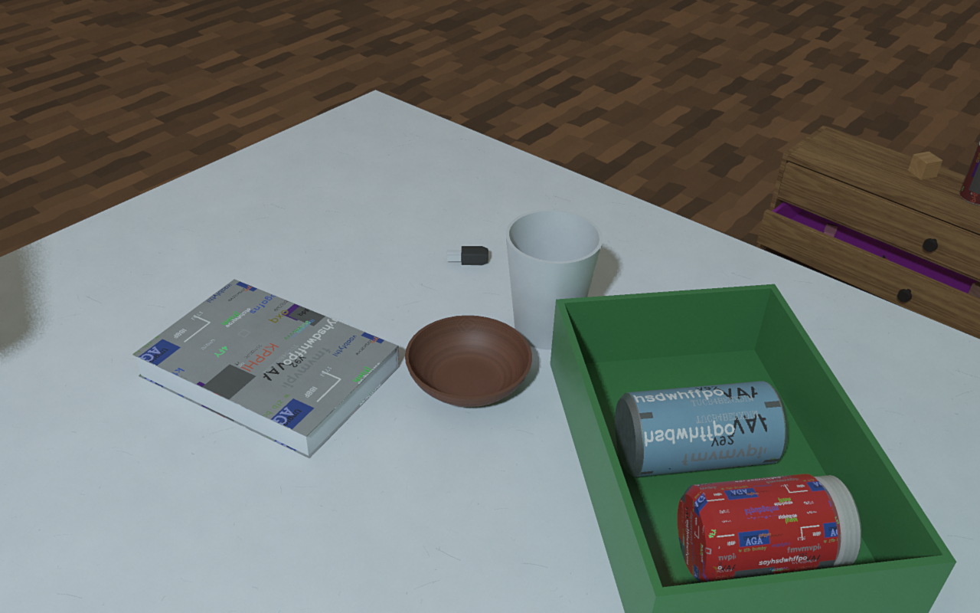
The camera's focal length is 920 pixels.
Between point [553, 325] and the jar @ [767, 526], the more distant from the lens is point [553, 325].
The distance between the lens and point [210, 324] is 32.8 inches.
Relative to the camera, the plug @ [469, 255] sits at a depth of 37.5 inches.
